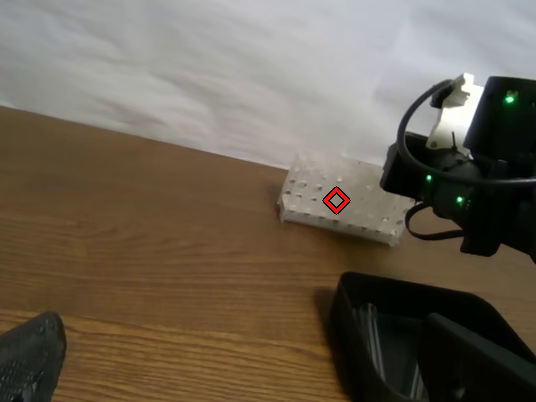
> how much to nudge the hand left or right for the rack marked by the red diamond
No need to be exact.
right by 113 mm
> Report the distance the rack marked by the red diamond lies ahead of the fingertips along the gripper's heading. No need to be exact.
389 mm
